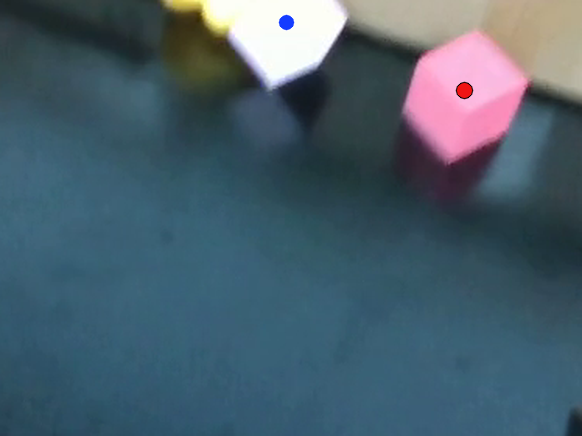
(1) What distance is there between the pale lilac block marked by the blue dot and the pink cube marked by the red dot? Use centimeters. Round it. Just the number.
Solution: 10
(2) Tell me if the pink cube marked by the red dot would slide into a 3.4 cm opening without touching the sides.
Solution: no
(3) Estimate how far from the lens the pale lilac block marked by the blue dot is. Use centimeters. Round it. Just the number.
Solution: 46
